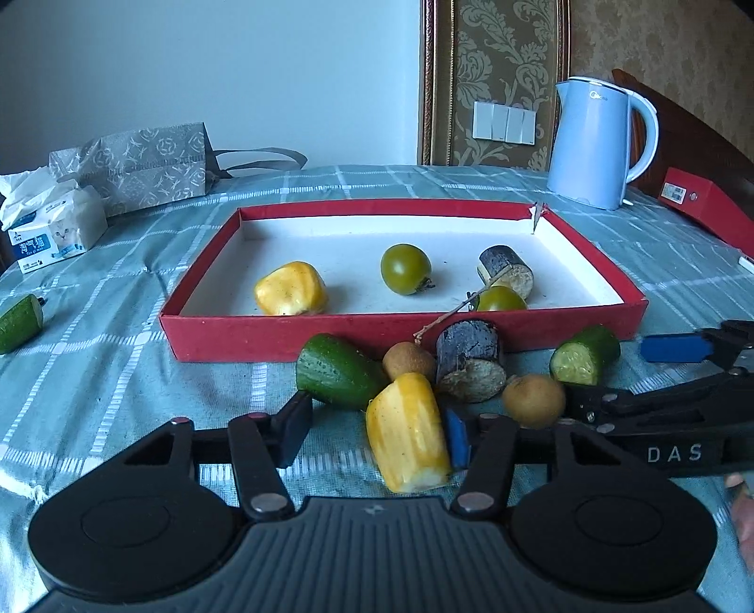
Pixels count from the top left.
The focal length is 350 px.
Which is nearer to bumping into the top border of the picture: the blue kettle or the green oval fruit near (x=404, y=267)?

the blue kettle

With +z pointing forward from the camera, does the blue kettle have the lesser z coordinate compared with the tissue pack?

no

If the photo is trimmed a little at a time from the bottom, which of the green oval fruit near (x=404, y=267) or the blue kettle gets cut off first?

the green oval fruit

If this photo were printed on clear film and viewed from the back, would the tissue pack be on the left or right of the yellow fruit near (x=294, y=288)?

right

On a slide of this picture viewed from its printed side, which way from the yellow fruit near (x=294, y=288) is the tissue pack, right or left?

left

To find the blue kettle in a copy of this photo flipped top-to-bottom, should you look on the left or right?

right

